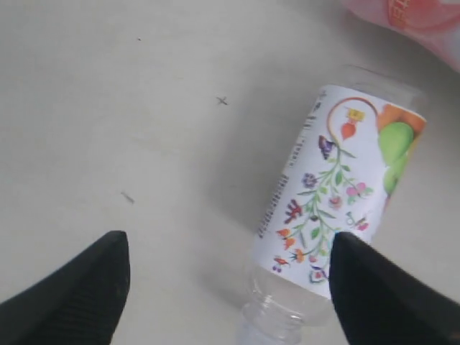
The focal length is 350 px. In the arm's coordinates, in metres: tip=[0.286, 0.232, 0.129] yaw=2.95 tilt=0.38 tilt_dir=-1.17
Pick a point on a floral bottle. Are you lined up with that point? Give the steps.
Floral bottle: pixel (330, 195)
Going straight down, the gripper lands at: (262, 209)
Gap right in the image ≈ 0.036 m
Gap up in the image ≈ 0.012 m
Image right, in the arm's axes = (cos(yaw), sin(yaw)) = (cos(2.95), sin(2.95)) = (-0.982, 0.190)
Image up, in the arm's axes = (-sin(yaw), cos(yaw)) = (-0.190, -0.982)
Move = gap right · image right + gap up · image up = 0.036 · (-0.982, 0.190) + 0.012 · (-0.190, -0.982) = (-0.038, -0.005) m
Goal = tip + move = (0.286, 0.232) + (-0.038, -0.005) = (0.248, 0.227) m
Length of the move = √((-0.038)² + (-0.005)²) = 0.038 m
Lined up (within 0.02 m)? 0.038 ≥ 0.02, so no
